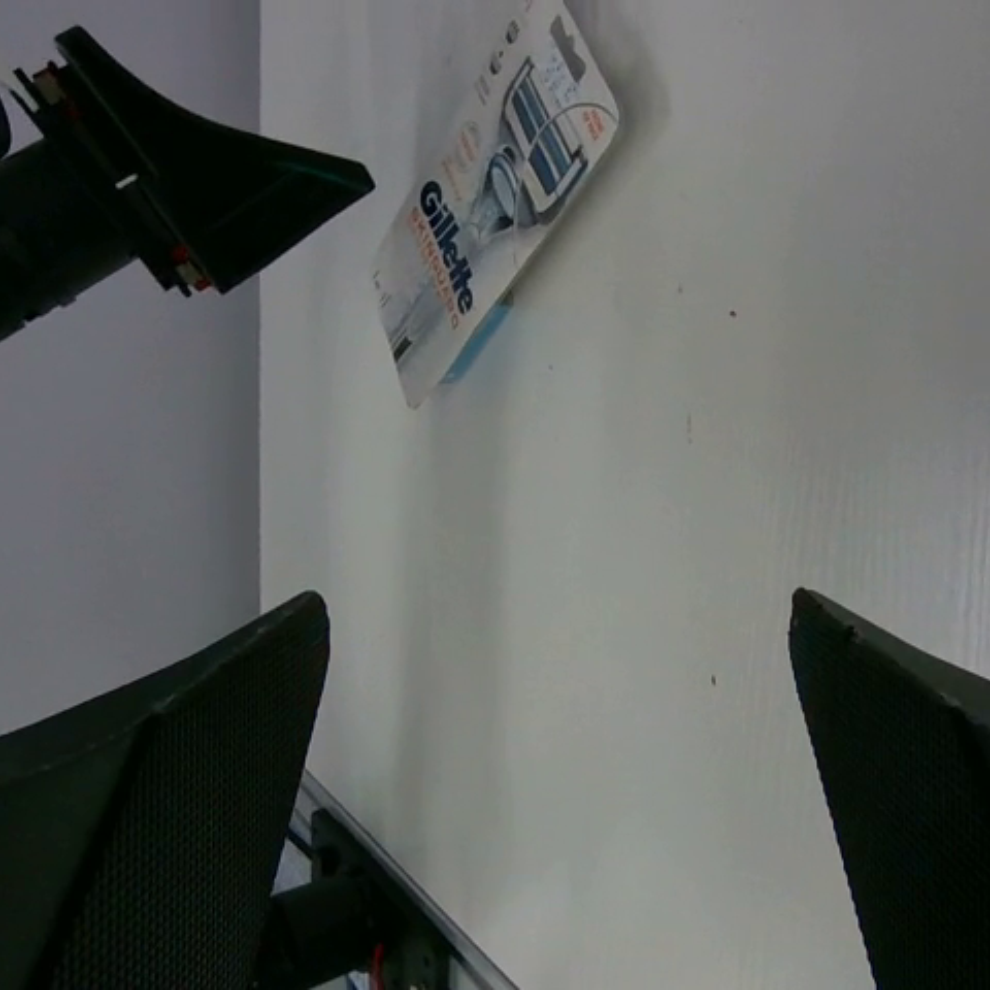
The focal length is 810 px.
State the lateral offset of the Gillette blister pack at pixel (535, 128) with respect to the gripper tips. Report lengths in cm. 1.0cm to the left
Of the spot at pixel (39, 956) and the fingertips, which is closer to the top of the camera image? the fingertips
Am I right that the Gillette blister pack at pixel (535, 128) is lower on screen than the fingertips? no
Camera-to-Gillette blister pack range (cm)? roughly 35.5cm
